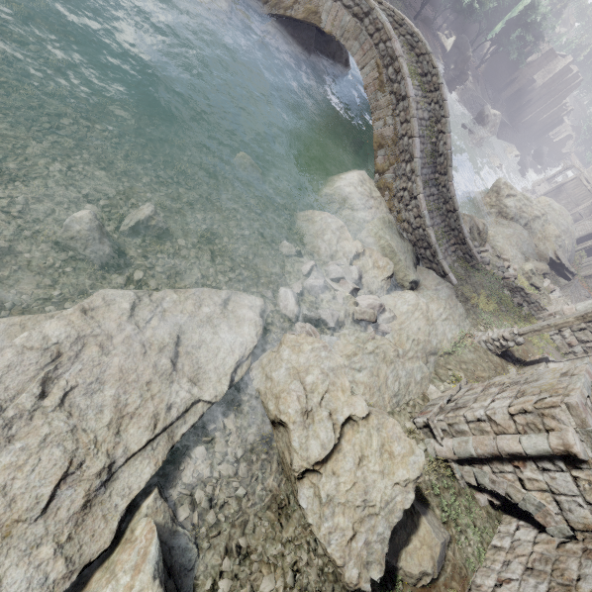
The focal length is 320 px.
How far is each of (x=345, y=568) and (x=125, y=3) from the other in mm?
17651

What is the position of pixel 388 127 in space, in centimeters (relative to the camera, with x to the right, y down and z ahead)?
(381, -692, 1303)

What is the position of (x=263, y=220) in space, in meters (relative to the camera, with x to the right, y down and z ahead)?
(-1.08, -2.55, 10.75)

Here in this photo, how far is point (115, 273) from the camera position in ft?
23.3

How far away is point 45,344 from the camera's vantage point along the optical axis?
508cm

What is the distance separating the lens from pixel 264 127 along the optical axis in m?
13.6

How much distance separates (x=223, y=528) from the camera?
5313 millimetres

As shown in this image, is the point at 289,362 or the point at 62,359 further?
the point at 289,362

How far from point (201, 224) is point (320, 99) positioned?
42.4ft

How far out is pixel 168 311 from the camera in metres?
6.86

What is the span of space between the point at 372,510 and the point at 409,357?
555 cm

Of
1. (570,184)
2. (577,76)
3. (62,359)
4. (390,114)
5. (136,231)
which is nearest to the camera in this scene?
(62,359)

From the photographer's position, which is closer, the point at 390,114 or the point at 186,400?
the point at 186,400

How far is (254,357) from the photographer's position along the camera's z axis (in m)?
7.56

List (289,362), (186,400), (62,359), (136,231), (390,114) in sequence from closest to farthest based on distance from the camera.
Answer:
1. (62,359)
2. (186,400)
3. (289,362)
4. (136,231)
5. (390,114)

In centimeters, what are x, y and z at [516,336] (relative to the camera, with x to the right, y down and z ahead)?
(779, 142, 1103)

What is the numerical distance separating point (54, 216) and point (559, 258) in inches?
1206

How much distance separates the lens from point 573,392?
19.5 feet

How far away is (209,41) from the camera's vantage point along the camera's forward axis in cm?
1372

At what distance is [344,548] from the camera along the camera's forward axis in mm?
4660

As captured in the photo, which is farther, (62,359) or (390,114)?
(390,114)

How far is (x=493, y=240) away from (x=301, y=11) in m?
16.1

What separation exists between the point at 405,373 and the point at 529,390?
306 cm
